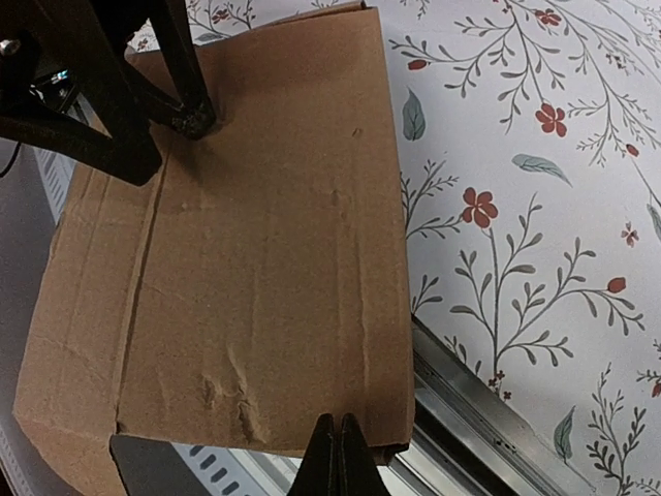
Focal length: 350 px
Q1. Depth-wise, point [304, 435] or point [197, 36]: which comes first? Tell me briefly.
A1. Point [304, 435] and point [197, 36] differ in depth, and the closer of them is point [304, 435].

Q2. Depth-wise, point [87, 116] or point [486, 396]: which comes first? Tell me briefly.
A2. Point [87, 116] and point [486, 396] differ in depth, and the closer of them is point [486, 396].

Q3. Depth-wise, point [262, 303] or point [410, 274]: which comes first? Tell me briefly.
A3. Point [262, 303] and point [410, 274] differ in depth, and the closer of them is point [262, 303].

Q4. Point [576, 208] closer than 61 mm to the lens? (yes/no)
A4. No

Q5. Please determine how far apart point [304, 435] and point [262, 303] are. Tell me briefly.
A5. As the crow flies, point [304, 435] to point [262, 303] is 42 mm.

